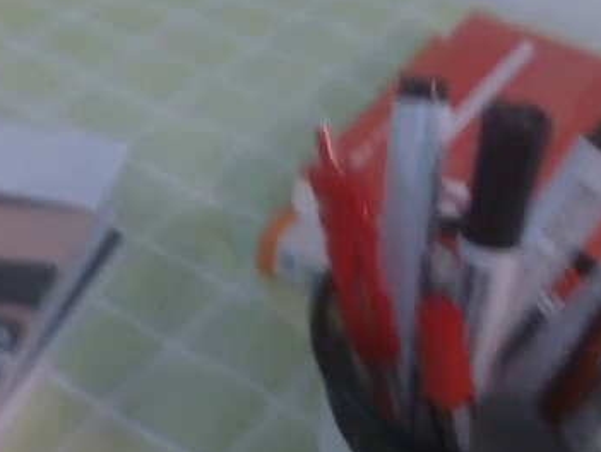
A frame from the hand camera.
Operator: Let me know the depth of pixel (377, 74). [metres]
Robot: roughly 0.538 metres
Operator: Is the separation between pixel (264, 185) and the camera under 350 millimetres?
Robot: nope
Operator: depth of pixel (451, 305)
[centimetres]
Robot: roughly 21.2 centimetres
